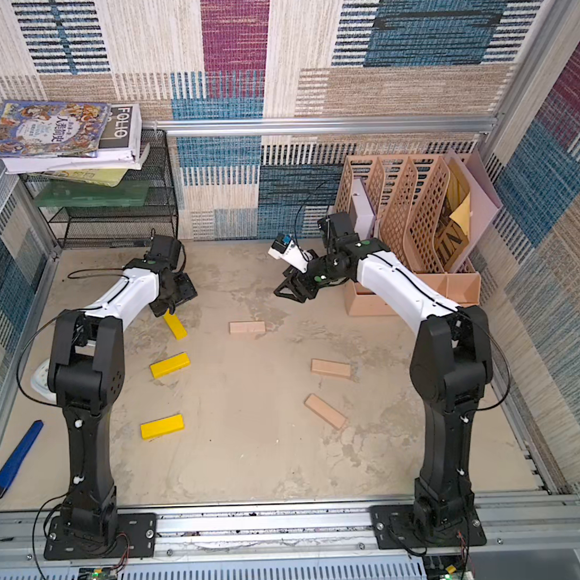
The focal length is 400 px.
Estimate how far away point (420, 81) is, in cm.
89.8
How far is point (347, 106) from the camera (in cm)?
94.4
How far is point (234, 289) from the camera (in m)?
1.121
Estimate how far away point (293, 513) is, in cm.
79.0
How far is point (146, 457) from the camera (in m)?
0.850
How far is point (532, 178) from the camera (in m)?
0.878
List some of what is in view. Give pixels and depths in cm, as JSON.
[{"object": "black folio book", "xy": [121, 148], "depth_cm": 81.5}, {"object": "colourful picture book", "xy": [27, 129], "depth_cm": 82.8}, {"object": "yellow black paper in organizer", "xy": [452, 233], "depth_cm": 100.8}, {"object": "green folder on shelf", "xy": [49, 193], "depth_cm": 101.4}, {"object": "black wire shelf rack", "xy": [79, 208], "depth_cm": 116.2}]
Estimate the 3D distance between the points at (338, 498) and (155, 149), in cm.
86.3
